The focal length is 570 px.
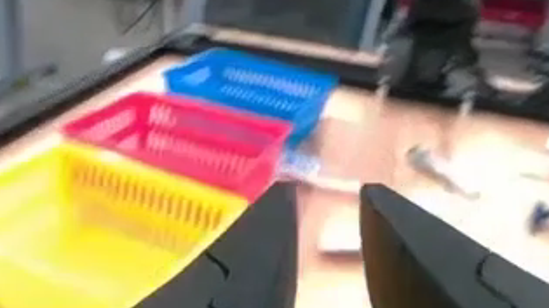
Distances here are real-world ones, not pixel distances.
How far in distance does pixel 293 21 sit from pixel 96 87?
1.988 ft

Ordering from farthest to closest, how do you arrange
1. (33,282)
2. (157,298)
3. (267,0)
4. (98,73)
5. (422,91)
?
(267,0)
(422,91)
(98,73)
(33,282)
(157,298)

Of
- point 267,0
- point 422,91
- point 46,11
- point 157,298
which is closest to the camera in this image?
point 157,298

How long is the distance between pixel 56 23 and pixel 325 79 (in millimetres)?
3689

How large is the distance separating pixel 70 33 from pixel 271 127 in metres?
3.575

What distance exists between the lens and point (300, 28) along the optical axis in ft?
3.866

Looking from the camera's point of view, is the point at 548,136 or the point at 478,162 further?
the point at 548,136

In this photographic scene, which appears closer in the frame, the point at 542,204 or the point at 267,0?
the point at 542,204

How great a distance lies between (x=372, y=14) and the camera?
4.080 ft

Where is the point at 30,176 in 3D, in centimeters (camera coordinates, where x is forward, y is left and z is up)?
(38.0, 16.3, -1.5)

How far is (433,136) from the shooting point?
24.96 inches

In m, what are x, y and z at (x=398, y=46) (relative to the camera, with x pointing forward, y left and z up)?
(0.760, -0.169, 0.148)

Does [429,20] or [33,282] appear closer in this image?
[33,282]

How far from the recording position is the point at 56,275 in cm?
28.3

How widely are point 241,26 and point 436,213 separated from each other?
731 mm

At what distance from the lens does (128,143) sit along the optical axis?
1.630 ft

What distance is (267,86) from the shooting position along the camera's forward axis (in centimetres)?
63.1

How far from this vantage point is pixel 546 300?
6.2cm

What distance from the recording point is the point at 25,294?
303mm

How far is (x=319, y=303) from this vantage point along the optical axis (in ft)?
1.198

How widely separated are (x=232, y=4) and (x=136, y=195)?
775mm

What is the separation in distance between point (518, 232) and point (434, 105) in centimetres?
28.8

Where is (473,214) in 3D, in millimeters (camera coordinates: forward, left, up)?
(486, -170, -52)
